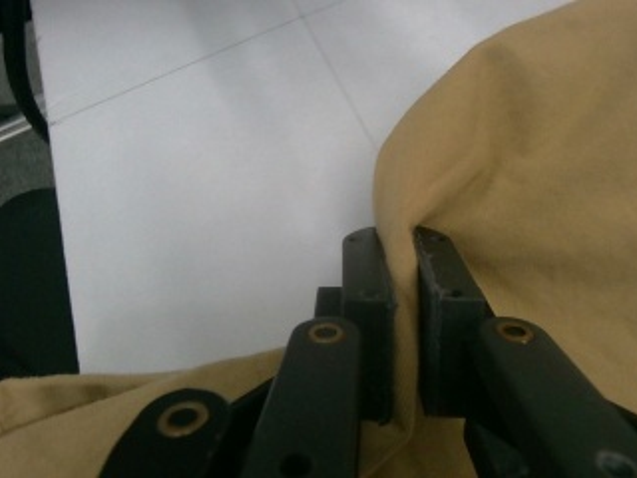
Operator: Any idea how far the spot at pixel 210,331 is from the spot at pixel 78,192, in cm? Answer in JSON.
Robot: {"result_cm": 7.5}
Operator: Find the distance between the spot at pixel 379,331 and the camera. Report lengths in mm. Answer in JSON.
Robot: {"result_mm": 74}
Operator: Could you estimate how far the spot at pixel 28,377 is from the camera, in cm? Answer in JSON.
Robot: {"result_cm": 22.3}
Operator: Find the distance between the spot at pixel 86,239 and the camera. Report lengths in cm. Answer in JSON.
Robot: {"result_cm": 15.1}
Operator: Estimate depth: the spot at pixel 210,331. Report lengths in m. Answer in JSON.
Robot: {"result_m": 0.130}
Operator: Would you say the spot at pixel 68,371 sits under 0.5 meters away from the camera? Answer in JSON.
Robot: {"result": true}
